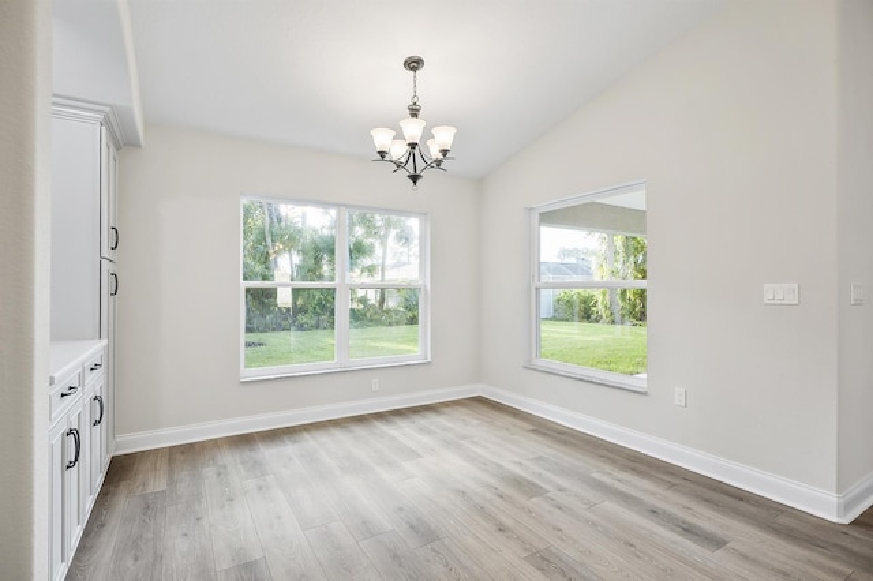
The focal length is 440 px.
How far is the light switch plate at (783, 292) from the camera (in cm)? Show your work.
Opposite edges: (763, 294), (799, 294)
True span ≈ 21.3 cm
Span in pixels = 799 - 763 = 36 px
Depth = focal length × true span / span in pixels = 440 × 21.3 / 36 = 260.3 cm
